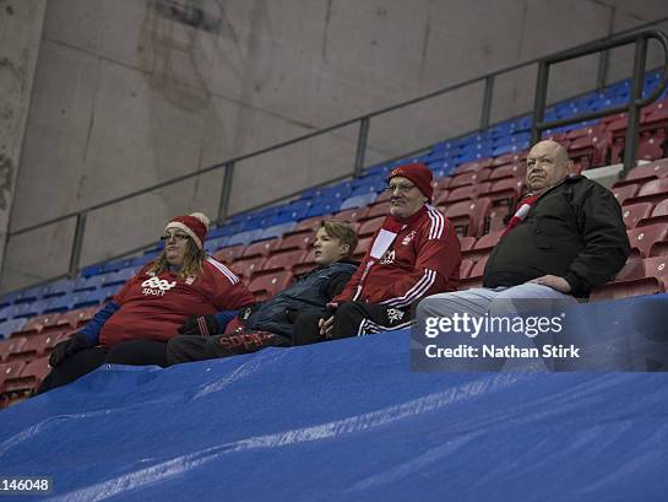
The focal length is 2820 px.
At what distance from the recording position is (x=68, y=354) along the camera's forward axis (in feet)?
39.1

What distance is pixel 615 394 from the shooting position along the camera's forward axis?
661 cm

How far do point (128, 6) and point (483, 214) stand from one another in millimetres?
10320

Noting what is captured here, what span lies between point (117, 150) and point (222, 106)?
1.51 meters

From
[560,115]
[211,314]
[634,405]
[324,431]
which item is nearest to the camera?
[634,405]

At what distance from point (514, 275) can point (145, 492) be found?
201 centimetres

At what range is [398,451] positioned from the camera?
6.71m

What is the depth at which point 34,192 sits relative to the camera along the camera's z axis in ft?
77.4

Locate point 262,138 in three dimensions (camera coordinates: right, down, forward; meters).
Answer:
(-0.65, -1.03, 25.88)

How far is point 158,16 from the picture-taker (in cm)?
2479

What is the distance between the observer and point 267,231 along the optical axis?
20.7m

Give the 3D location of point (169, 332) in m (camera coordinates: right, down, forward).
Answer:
(-0.68, 0.33, 11.67)

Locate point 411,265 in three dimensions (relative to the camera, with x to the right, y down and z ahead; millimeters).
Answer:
(281, 53, 10249)

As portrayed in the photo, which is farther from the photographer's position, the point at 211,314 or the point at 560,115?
the point at 560,115

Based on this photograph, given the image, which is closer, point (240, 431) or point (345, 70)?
point (240, 431)

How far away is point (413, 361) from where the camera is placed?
812 cm

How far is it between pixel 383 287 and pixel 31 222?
13.7 meters

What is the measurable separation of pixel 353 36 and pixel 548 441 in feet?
68.5

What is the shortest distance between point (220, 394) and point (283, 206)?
46.9ft

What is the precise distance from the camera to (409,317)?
32.2 feet

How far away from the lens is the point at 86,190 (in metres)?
24.1

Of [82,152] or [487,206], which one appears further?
[82,152]

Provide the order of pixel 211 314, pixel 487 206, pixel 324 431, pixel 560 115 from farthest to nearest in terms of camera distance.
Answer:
pixel 560 115 → pixel 487 206 → pixel 211 314 → pixel 324 431
